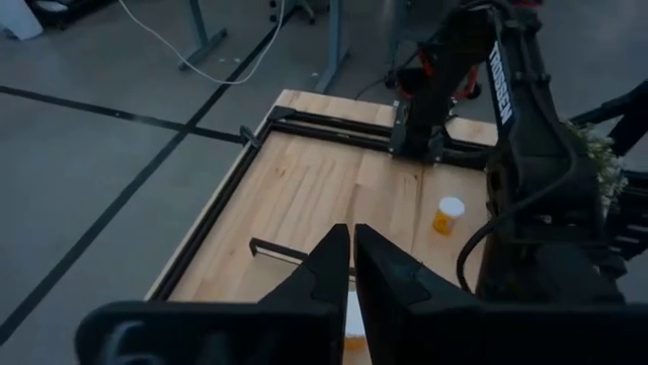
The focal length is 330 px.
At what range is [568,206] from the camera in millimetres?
259

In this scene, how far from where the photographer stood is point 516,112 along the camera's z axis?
0.959 ft

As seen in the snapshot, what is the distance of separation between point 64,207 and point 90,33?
2.13 meters

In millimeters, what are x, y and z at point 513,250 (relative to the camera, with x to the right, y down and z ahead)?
(164, 57, 284)

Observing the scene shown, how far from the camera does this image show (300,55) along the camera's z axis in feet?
8.97

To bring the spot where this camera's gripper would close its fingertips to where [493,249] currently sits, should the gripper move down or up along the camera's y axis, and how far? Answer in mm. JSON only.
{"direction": "down", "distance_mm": 42}

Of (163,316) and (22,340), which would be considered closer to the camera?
(163,316)

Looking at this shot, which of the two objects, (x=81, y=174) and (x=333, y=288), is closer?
(x=333, y=288)

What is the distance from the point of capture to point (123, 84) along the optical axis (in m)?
2.47

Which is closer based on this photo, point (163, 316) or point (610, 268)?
point (163, 316)

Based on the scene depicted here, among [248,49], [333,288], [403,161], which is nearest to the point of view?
[333,288]

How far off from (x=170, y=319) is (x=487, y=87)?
107.57 inches

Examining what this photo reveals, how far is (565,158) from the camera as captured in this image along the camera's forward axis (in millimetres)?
267

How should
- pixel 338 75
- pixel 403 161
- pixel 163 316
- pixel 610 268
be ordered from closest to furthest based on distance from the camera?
pixel 163 316
pixel 610 268
pixel 403 161
pixel 338 75

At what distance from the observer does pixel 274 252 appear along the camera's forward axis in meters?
0.46

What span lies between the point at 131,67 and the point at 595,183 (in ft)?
10.21

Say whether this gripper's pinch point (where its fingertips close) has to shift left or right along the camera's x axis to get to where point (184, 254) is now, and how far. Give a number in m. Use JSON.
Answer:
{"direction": "left", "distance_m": 0.268}

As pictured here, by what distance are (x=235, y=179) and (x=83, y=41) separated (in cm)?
320.5

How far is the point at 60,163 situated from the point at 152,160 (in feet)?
1.80

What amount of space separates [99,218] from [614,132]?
2.02 meters

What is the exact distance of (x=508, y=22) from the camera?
13.05 inches

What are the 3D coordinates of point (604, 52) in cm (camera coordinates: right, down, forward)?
(234.0, -111.6, 272.2)

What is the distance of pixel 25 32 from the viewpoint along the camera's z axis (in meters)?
2.84

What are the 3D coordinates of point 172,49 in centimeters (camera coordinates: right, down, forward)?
(-131.3, -116.4, 278.3)

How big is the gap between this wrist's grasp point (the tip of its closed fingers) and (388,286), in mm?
39

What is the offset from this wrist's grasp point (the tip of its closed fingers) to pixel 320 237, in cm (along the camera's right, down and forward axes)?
(-2.1, 8.3, 52.9)

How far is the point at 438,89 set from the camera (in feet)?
1.90
